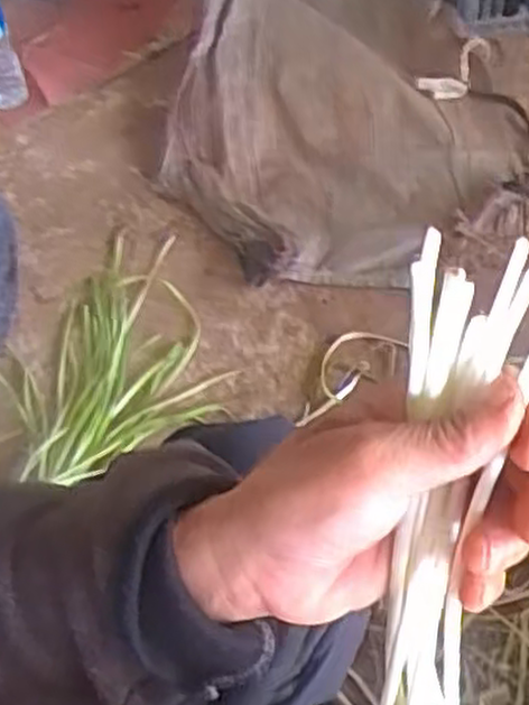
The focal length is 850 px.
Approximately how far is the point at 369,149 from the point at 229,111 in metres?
0.209

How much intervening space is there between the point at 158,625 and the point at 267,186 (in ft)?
3.220

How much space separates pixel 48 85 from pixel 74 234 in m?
0.374

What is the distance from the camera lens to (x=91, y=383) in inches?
40.18

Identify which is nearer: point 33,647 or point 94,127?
point 33,647

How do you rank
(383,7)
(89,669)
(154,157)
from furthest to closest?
1. (383,7)
2. (154,157)
3. (89,669)

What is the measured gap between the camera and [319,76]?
1.276 m

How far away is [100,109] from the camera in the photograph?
1.398m

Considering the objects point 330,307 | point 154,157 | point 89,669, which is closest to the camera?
point 89,669

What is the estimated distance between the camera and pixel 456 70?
1.288 metres

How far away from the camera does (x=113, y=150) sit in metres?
1.299

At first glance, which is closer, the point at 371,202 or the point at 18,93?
the point at 371,202

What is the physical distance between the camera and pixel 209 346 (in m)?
1.050

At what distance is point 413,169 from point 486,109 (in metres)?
0.176

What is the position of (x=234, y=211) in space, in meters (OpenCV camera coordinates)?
(-0.038, -0.184, 1.144)

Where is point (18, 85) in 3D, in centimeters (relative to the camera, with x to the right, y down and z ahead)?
(-38.0, -41.0, 138.3)

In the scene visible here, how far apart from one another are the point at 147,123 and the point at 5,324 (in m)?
0.413

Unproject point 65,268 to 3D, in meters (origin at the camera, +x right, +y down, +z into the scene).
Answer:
(-0.262, -0.109, 1.153)

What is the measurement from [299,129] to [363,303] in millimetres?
319

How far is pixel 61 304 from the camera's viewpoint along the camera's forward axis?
3.665ft

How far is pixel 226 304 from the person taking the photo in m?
1.083

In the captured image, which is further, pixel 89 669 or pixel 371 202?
pixel 371 202

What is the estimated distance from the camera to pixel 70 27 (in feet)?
4.955
